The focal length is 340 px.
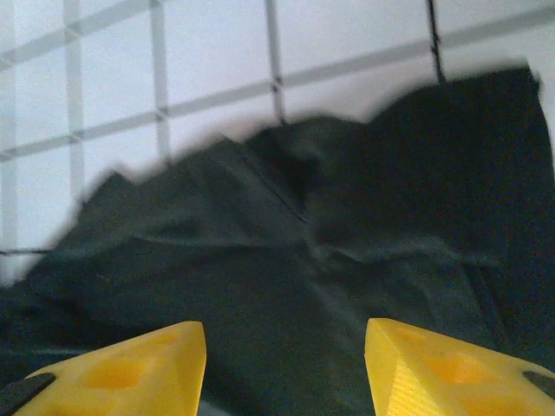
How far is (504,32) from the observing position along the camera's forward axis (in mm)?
183

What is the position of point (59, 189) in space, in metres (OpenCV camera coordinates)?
(-0.204, -0.021, 0.318)

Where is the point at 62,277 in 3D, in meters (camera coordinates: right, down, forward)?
(-0.194, 0.060, 0.307)

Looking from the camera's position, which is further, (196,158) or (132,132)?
(132,132)

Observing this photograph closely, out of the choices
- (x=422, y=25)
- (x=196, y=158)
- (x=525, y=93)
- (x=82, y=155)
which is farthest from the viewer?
(x=82, y=155)

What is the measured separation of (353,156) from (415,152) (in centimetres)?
3.4

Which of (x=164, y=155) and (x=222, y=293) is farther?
(x=164, y=155)

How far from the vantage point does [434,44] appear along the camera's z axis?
0.197 m

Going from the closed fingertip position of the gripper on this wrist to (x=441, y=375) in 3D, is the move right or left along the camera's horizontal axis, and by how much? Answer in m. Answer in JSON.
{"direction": "right", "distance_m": 0.032}

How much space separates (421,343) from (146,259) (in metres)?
0.238

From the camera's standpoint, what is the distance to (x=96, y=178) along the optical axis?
29.9cm

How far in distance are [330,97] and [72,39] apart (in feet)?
0.861

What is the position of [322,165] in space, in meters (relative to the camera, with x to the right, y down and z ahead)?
(0.027, -0.028, 0.207)

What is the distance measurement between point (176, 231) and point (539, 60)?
0.235 metres

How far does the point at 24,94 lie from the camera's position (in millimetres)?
343

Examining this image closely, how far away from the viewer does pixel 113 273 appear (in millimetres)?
283

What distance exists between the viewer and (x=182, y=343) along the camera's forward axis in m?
0.076

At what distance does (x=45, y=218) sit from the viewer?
324 mm

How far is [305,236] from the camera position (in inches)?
8.57

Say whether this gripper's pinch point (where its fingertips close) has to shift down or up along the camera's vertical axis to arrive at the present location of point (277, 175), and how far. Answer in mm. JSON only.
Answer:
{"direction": "up", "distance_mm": 57}

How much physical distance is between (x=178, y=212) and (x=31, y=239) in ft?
0.649

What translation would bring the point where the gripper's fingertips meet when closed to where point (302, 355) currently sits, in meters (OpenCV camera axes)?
(0.014, 0.058, 0.125)

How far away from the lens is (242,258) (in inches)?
9.33

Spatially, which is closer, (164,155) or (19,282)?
(164,155)

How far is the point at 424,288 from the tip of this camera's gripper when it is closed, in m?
0.128

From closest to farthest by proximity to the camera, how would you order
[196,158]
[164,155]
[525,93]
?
[525,93] → [196,158] → [164,155]

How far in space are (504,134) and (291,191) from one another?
119mm
